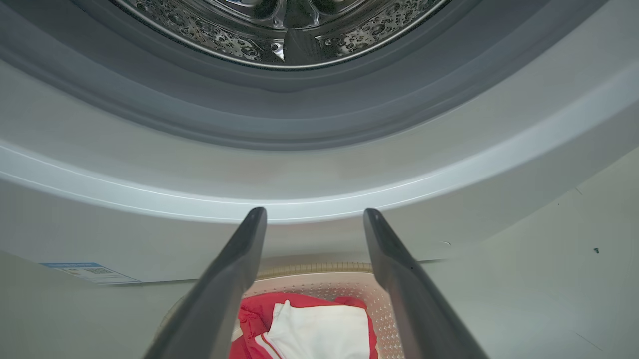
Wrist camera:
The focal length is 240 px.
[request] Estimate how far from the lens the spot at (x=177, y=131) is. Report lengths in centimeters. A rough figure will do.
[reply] 15 cm
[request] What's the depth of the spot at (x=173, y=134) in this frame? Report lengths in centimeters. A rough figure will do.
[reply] 15 cm
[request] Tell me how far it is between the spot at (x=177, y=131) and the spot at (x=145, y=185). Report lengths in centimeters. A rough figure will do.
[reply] 6 cm
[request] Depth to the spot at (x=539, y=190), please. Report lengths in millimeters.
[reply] 212 mm
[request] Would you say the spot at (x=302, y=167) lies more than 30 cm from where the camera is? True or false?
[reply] false
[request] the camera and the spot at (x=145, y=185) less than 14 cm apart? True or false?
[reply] false
